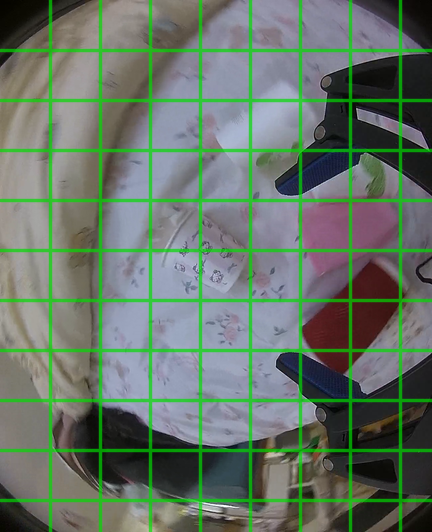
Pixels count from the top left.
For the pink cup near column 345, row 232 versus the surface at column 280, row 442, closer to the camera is the pink cup near column 345, row 232.
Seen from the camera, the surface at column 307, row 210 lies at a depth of 16.5 cm.
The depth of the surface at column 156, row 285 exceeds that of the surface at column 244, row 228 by 4.7 cm.
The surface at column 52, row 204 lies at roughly 16.6 cm from the camera.
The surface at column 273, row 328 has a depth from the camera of 26.5 cm.
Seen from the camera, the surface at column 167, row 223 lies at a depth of 23.3 cm.
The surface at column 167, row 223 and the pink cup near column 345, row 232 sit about 19.0 cm from each other.
